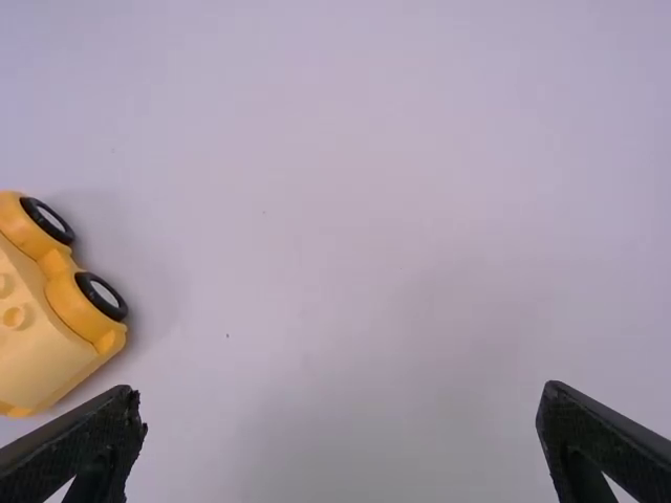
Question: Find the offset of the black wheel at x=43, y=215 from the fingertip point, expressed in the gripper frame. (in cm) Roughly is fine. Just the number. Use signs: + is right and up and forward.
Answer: (-13, 1, 10)

